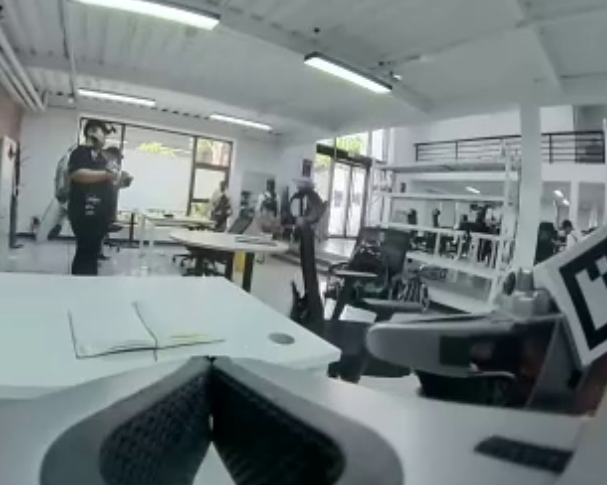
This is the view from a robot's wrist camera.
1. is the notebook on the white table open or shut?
it's open
2. The notebook at x=146, y=330 — depth, in meters?
0.53 m
3. Using depth, how far is pixel x=383, y=336 from the notebook at x=146, y=330, in meters?
0.49 m
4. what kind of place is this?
a bright, open office or workshop
5. Which of the two, pixel x=110, y=14 or pixel x=444, y=366, is further from the camera?
pixel x=110, y=14
6. Which one is more distant from the lens: pixel x=122, y=332 or pixel x=383, y=336?
pixel x=122, y=332
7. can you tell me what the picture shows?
a robot gripper's view over white desks in a large bright room, with a notebook on a desk, office chairs, white shelving and several people in the background.
